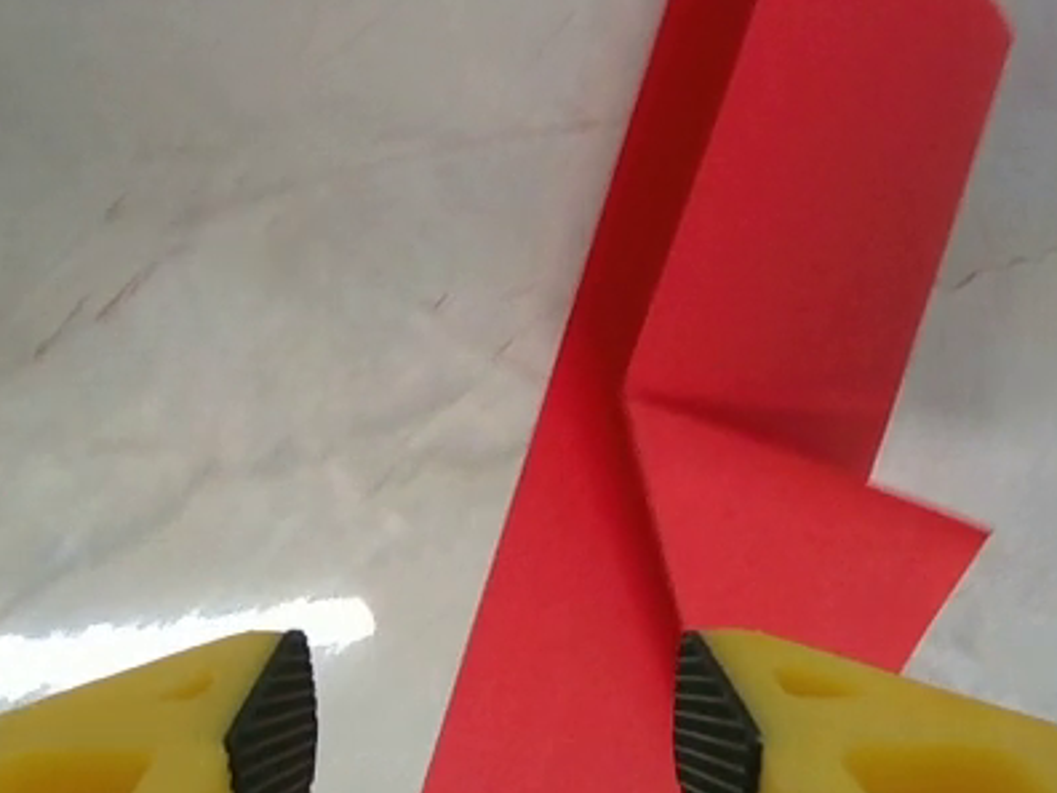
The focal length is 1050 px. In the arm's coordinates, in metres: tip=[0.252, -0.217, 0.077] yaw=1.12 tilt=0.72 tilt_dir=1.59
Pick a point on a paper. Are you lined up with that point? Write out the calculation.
Paper: at (767, 257)
Spot straight below the gripper: (209, 499)
Offset right in the image ≈ 0.111 m
Offset up in the image ≈ 0.024 m
Image right, in the arm's axes = (cos(yaw), sin(yaw)) = (cos(1.12), sin(1.12)) = (0.436, 0.900)
Image up, in the arm's axes = (-sin(yaw), cos(yaw)) = (-0.900, 0.436)
Move = offset right · image right + offset up · image up = 0.111 · (0.436, 0.900) + 0.024 · (-0.900, 0.436) = (0.027, 0.110) m
Target = tip + move = (0.252, -0.217) + (0.027, 0.110) = (0.279, -0.107) m
Distance to move = √(0.027² + 0.110²) = 0.113 m
Lined up (within 0.02 m)? 0.113 ≥ 0.02, so no
